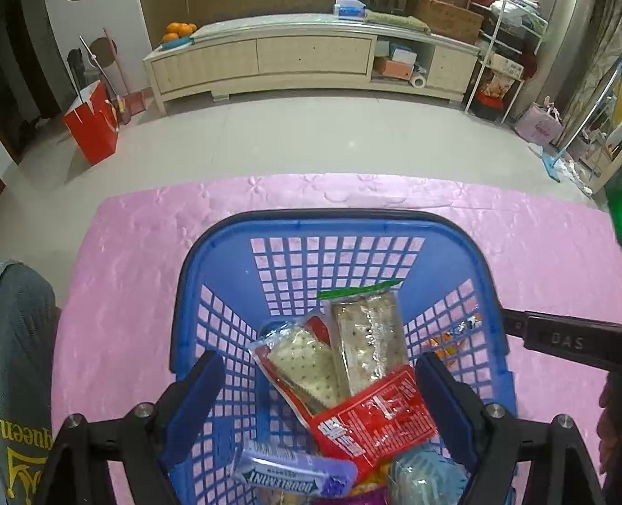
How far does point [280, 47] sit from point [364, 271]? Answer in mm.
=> roughly 1306 millimeters
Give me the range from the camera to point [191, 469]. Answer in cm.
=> Point [191, 469] sits about 9.4 centimeters away.
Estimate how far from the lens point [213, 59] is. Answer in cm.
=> Depth: 103.1 centimeters.
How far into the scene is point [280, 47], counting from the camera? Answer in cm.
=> Point [280, 47] sits about 102.9 centimeters away.
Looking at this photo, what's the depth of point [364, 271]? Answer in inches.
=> I'd say 7.7 inches.
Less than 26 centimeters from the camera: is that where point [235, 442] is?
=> Yes.
